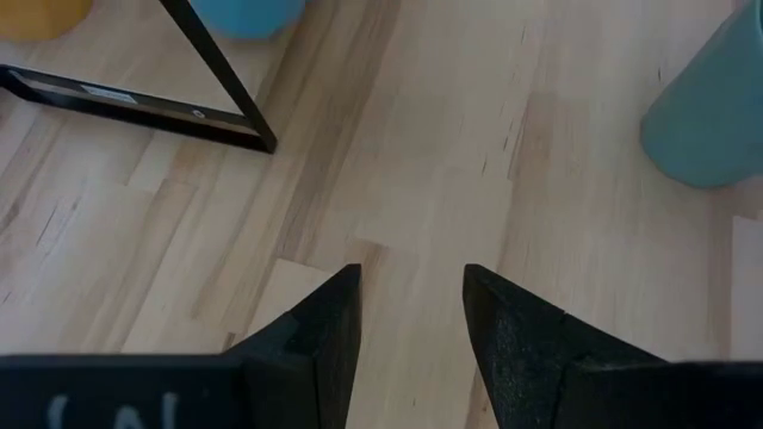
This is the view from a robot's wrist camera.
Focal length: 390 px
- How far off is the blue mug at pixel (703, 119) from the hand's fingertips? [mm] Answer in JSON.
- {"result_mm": 207}
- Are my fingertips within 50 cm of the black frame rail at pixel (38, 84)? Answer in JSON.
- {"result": true}
